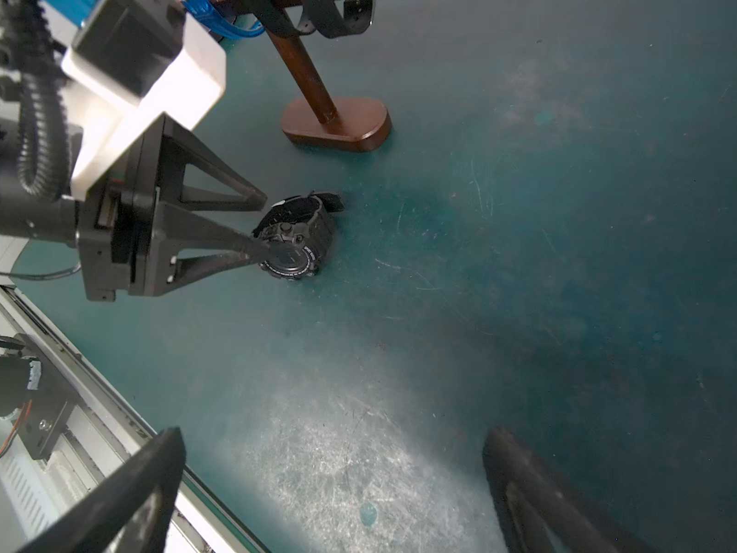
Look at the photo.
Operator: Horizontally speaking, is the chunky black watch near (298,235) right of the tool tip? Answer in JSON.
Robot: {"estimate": false}
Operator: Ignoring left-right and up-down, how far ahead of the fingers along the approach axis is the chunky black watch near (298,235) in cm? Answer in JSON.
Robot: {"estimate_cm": 16.7}
